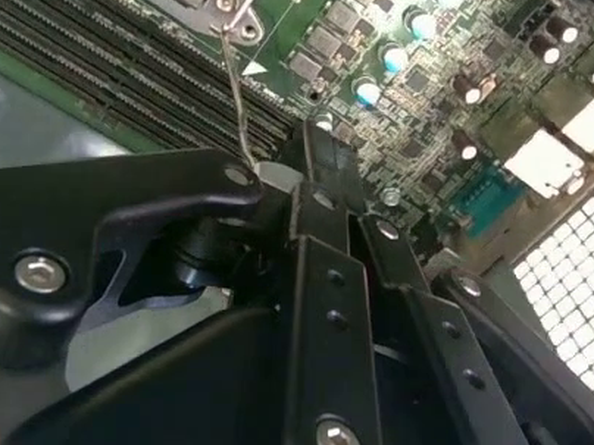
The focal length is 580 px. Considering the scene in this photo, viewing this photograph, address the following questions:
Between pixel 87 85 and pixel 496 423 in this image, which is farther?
pixel 87 85

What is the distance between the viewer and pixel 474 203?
0.23 metres

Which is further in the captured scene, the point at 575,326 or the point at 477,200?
the point at 477,200

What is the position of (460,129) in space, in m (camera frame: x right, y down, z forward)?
(0.062, -0.035, 0.220)

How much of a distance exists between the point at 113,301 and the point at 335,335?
1.58 inches

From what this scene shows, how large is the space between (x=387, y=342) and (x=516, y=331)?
2.8 cm

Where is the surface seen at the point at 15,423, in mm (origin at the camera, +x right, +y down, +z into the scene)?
(-31, 22, 64)

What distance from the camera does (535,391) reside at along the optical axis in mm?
101

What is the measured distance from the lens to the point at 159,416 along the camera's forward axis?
6.5cm

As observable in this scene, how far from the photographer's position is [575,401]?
9.7 cm

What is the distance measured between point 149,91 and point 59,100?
1.33 inches

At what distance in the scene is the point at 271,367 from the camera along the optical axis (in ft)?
0.25

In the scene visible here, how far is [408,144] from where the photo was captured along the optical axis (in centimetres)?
22.2

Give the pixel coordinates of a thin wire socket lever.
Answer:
(235, 82)

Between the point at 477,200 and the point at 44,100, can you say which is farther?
the point at 477,200

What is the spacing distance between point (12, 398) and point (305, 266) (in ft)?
0.15

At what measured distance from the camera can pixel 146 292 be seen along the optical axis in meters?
0.11

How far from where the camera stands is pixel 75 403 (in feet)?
0.21
